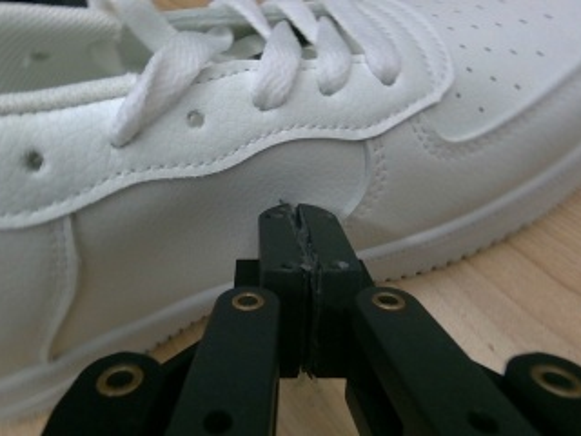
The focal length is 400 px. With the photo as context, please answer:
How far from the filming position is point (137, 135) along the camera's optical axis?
86mm

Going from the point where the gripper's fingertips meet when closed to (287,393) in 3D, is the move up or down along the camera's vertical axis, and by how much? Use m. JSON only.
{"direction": "down", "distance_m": 0.052}

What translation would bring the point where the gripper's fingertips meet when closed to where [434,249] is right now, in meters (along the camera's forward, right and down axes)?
(0.010, 0.043, 0.003)

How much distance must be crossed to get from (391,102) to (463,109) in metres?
0.019

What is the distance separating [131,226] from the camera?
9.0cm

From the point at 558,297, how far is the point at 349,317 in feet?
0.314

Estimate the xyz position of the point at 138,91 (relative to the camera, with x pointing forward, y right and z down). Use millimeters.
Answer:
(83, -33, -27)

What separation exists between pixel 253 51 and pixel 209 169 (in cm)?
4.0

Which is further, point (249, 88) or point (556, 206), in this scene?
point (556, 206)

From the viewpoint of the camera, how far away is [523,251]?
0.466 ft

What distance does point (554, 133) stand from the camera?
119 mm

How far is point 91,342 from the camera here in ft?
0.351

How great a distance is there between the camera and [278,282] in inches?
2.98

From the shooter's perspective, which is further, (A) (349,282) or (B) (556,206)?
(B) (556,206)

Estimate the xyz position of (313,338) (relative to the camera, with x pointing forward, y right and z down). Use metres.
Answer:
(0.078, 0.004, 0.024)

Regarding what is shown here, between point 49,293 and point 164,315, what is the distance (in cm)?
3.3

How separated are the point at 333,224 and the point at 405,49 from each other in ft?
0.173

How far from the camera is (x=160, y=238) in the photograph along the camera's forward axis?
0.308 feet

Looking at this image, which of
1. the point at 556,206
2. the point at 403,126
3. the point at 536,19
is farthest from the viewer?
the point at 556,206

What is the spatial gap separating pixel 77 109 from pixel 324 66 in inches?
2.28

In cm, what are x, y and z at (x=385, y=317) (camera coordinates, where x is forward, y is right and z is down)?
(6.7, 1.6, 1.7)

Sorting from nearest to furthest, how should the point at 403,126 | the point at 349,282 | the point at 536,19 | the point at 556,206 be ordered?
the point at 349,282 → the point at 403,126 → the point at 536,19 → the point at 556,206

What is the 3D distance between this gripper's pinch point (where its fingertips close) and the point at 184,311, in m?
0.039

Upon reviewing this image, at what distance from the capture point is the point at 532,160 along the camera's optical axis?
0.121 meters

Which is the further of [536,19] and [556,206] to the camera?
[556,206]

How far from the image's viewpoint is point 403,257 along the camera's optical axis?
0.120 metres

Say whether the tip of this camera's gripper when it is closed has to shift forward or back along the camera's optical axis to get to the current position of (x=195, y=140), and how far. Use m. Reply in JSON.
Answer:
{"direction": "back", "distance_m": 0.023}
